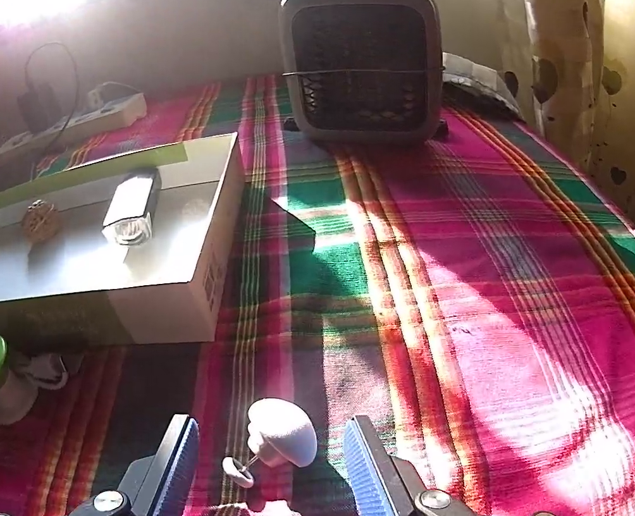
Input: Okay, point (178, 328) versus point (52, 134): which one's closer to the camera?
Output: point (178, 328)
Input: How far is point (518, 308) from me, looking through this camera, in cm?
Output: ~15.2 cm
Input: Tell me the distance from the viewpoint to point (21, 49). Answer in cm.
Output: ~41.3 cm
Input: How much further away from here is point (427, 28) than point (199, 463), in cm?
Output: ~10.7 cm
Input: Range to point (205, 74), in cm?
Output: ~50.2 cm
Input: For the log: distance between point (199, 463) and point (427, 28), in cm?
Output: ~26.4 cm
Input: If I drew a straight line from point (205, 74) to point (52, 134), how long would it be, in cm?
Output: ~22.8 cm
Input: What's the spatial distance between point (518, 308) and point (178, 328), in cm?
Output: ~14.1 cm
